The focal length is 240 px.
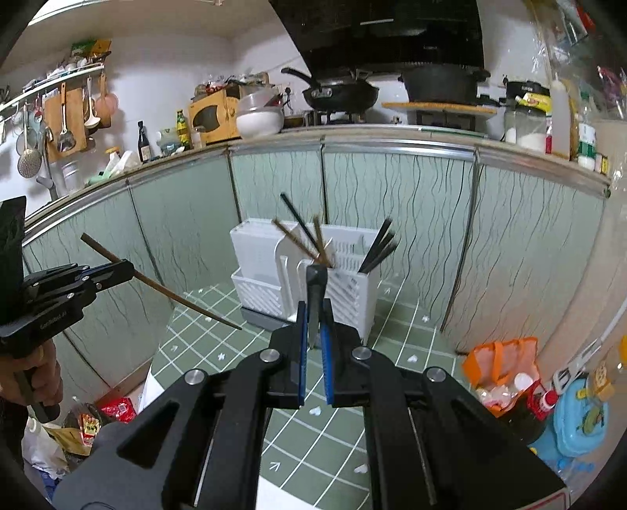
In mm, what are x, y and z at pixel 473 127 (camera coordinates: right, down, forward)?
(585, -443, 637)

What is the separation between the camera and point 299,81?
3.804ft

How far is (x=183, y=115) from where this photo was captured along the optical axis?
1136 mm

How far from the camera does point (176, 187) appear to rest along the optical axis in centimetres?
76.3

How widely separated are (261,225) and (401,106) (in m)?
0.632

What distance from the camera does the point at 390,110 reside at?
1006 mm

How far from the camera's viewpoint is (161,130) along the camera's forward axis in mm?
1057

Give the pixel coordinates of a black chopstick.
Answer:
[316, 294]

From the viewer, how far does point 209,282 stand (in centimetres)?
98.6

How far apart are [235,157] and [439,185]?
0.769m

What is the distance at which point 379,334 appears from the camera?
0.401 m

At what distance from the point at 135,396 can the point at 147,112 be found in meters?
1.429

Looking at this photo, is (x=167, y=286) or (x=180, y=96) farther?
(x=180, y=96)

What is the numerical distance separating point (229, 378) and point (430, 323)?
0.433 meters

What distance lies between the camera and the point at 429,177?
1.809ft

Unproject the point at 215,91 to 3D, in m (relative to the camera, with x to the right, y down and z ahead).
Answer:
(-0.518, -0.860, 1.018)

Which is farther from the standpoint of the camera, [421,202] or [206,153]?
[206,153]

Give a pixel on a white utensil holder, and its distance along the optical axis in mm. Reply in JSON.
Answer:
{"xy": [353, 290], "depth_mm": 308}

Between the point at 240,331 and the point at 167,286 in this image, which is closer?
the point at 240,331
